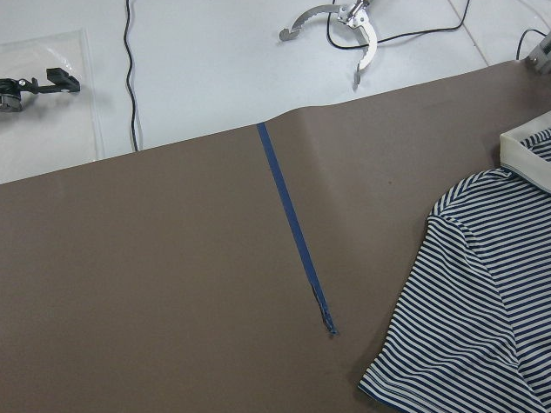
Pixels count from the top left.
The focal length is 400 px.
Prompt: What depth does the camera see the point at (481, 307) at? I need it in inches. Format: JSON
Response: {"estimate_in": 16}

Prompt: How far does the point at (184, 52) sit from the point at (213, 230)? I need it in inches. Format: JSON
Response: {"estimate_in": 14}

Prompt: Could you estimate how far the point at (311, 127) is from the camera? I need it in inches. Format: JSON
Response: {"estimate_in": 19}

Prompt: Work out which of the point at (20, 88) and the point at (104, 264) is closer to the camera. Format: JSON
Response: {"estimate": "point at (104, 264)"}

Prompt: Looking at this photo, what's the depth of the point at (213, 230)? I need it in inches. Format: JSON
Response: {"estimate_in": 17}

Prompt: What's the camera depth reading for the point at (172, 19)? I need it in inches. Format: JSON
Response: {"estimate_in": 26}

